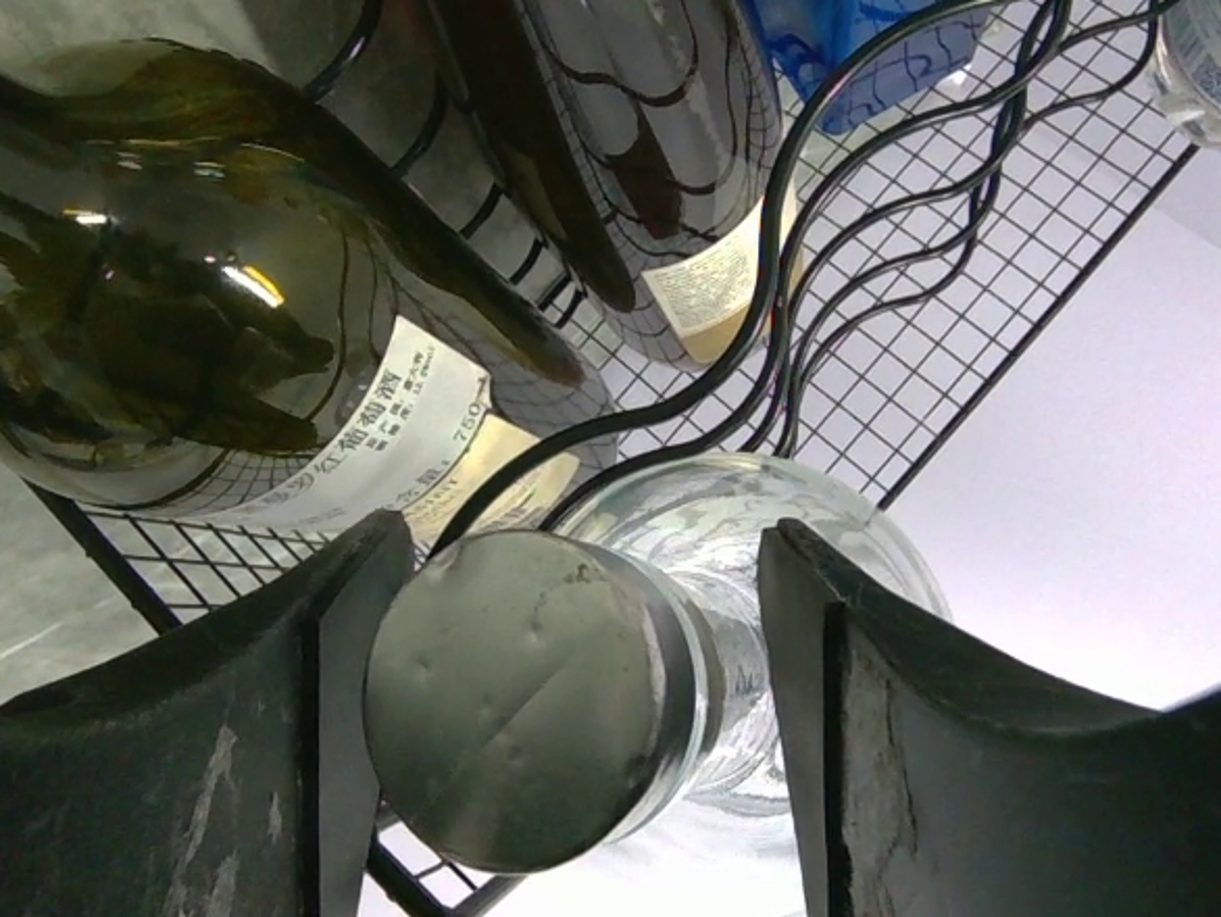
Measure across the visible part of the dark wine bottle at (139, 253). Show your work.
Real size ~ 6.8 cm
Edge pixels: (71, 495), (197, 50)
Size in pixels = sqrt((197 - 71)**2 + (495 - 50)**2) = 462 px
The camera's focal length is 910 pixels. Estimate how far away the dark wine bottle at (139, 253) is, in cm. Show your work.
Distance = focal length * real size / size in pixels = 910 * 6.8 / 462 = 13.4 cm
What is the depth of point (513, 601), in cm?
9.2
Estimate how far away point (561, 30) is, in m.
0.166
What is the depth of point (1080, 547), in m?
0.477
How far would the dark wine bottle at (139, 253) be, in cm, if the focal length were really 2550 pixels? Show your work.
Distance = focal length * real size / size in pixels = 2550 * 6.8 / 462 = 37.5 cm
